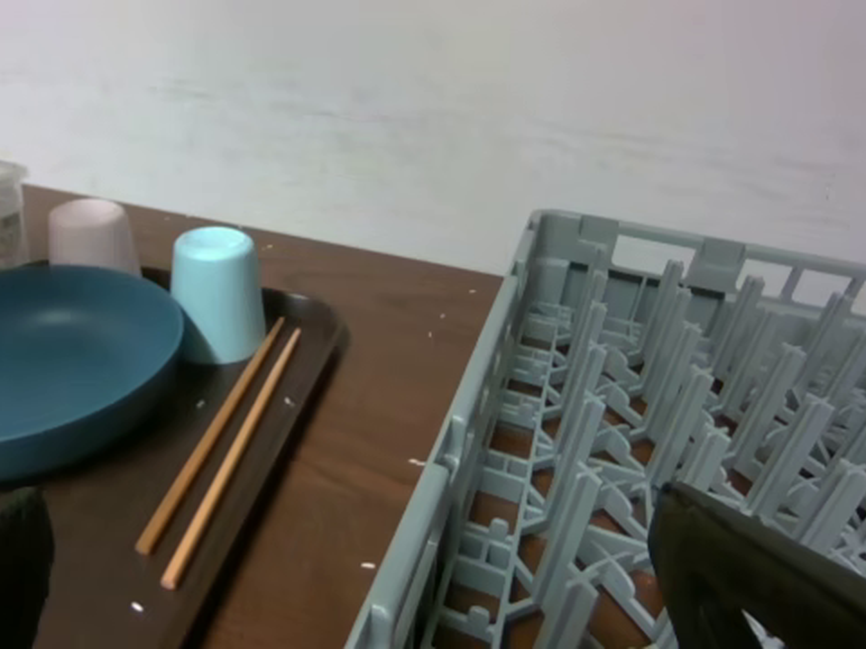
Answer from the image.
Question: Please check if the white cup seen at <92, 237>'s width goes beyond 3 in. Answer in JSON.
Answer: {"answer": false}

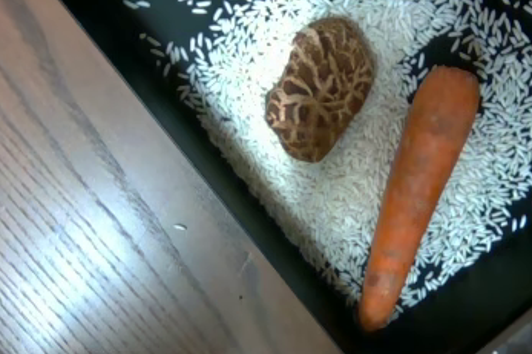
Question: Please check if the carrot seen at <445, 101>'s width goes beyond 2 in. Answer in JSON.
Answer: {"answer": false}

